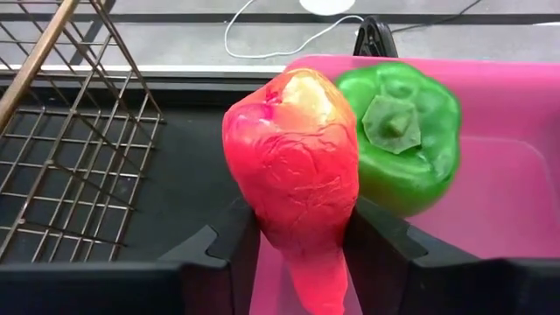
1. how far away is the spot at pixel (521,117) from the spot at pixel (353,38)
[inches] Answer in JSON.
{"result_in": 53.0}
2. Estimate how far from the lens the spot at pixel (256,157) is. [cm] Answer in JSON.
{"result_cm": 7.4}
